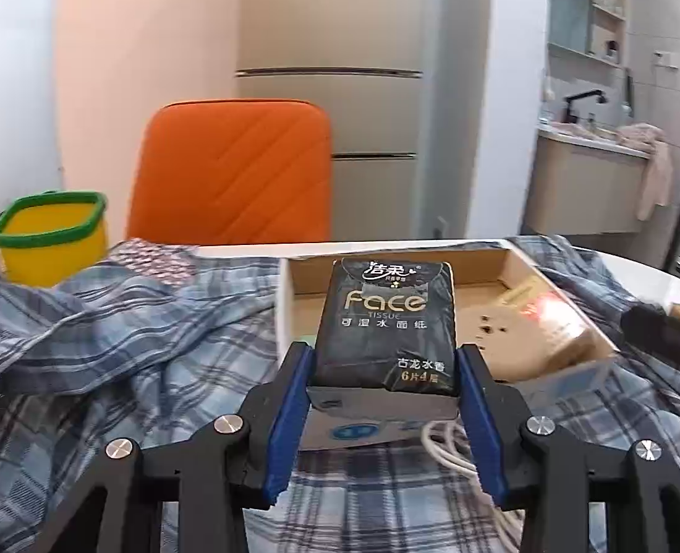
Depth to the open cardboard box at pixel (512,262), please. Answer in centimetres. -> About 38 cm
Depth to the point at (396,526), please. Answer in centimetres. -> About 17 cm
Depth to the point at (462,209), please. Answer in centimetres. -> About 134 cm
